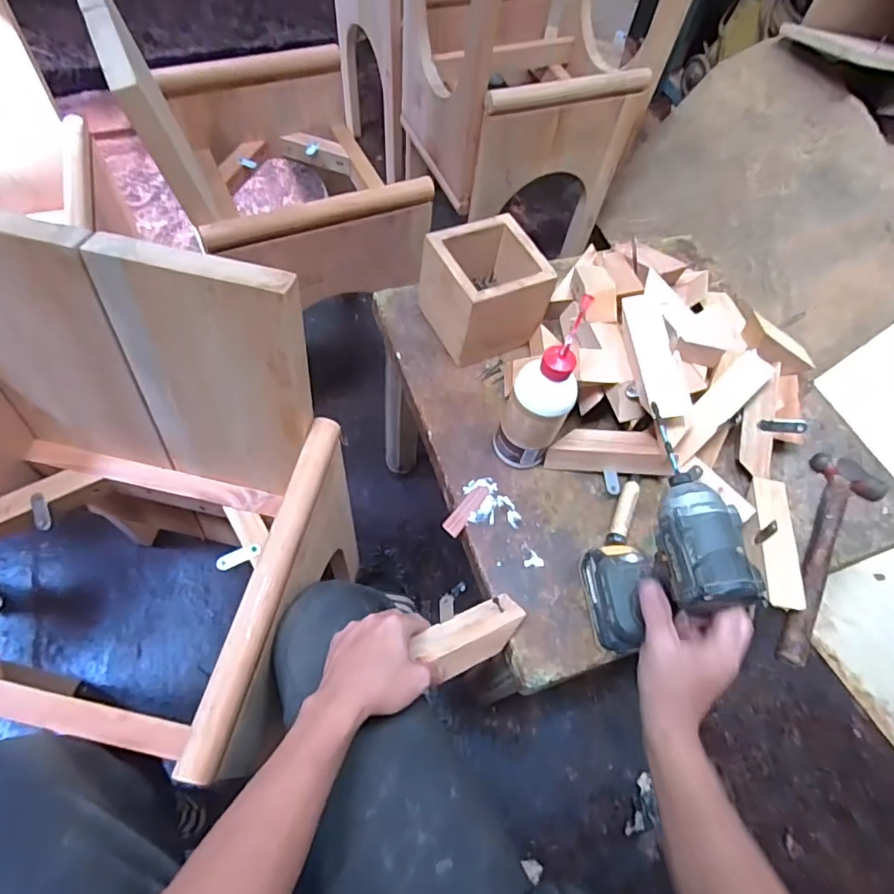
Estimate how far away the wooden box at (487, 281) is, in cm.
76.5
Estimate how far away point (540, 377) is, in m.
0.584
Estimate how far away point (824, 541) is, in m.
0.652
